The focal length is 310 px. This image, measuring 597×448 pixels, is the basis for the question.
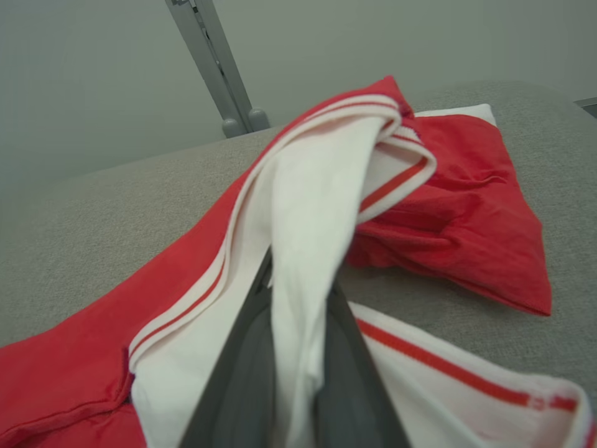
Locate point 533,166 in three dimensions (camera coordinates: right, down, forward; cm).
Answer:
(19.1, -4.7, 25.2)

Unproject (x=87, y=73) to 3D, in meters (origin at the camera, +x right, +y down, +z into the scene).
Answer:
(-0.378, -0.272, 0.523)

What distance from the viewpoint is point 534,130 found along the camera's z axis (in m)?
0.279

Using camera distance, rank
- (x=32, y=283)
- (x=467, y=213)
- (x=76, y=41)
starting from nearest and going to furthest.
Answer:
1. (x=467, y=213)
2. (x=32, y=283)
3. (x=76, y=41)

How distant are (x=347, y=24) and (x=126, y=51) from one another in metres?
0.381

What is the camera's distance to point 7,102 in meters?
0.540

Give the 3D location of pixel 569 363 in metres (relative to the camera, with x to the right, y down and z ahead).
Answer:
(0.147, 0.075, 0.166)

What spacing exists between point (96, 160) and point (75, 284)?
0.518m

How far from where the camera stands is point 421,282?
204 mm

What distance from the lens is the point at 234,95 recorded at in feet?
1.937

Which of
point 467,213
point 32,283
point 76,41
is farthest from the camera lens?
point 76,41

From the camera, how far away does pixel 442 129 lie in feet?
0.795

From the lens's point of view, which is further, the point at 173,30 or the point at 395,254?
the point at 173,30

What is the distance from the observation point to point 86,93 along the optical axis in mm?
549

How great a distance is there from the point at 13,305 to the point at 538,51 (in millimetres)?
879

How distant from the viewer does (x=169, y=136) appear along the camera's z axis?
2.092 feet

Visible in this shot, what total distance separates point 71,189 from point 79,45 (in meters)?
0.311

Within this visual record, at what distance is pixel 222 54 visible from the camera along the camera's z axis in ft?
1.737

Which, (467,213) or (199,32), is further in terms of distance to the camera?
(199,32)

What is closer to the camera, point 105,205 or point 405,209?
point 405,209

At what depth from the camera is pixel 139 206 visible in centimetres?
30.0

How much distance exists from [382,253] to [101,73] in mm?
601

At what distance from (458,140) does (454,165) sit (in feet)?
0.097
